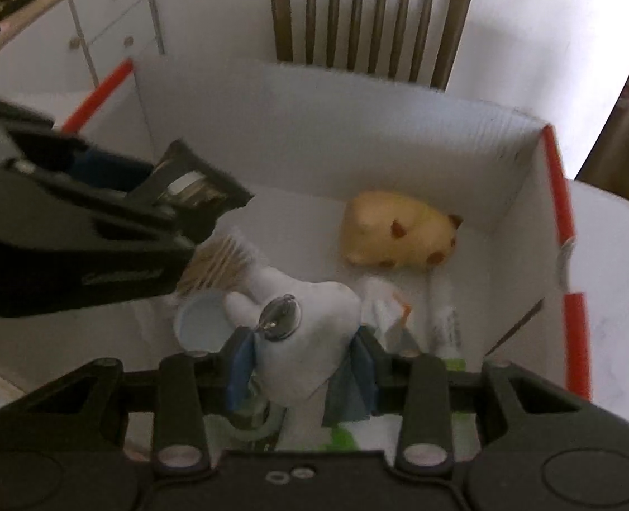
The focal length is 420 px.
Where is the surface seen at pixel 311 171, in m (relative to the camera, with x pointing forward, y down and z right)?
(0.287, -0.058, -0.002)

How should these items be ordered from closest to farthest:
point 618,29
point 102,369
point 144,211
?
point 102,369
point 144,211
point 618,29

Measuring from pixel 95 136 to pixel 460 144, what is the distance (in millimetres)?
225

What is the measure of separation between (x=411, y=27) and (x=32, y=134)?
2.944 feet

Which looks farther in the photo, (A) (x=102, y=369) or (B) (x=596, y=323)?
(B) (x=596, y=323)

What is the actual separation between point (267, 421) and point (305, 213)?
0.492 feet

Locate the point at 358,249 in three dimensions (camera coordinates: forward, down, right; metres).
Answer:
(0.249, -0.004, 0.027)

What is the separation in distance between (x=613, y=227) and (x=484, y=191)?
165 millimetres

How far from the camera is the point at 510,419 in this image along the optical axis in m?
0.067

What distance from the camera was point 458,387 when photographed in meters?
0.089

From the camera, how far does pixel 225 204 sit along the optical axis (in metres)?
0.203

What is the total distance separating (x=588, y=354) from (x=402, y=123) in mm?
165

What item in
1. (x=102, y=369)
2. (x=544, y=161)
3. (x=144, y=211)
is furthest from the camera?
(x=544, y=161)

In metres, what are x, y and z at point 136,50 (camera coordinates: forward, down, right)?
(0.890, -0.516, -0.448)

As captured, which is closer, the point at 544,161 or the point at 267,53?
the point at 544,161

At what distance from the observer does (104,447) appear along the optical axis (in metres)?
0.055

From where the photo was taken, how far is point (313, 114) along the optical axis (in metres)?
0.247

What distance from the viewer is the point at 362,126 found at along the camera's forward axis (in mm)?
245

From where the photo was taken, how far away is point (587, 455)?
51 mm

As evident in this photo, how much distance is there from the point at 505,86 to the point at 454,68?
14.8 cm

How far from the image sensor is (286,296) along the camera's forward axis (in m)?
0.143

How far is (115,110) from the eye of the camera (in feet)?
0.789

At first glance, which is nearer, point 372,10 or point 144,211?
point 144,211
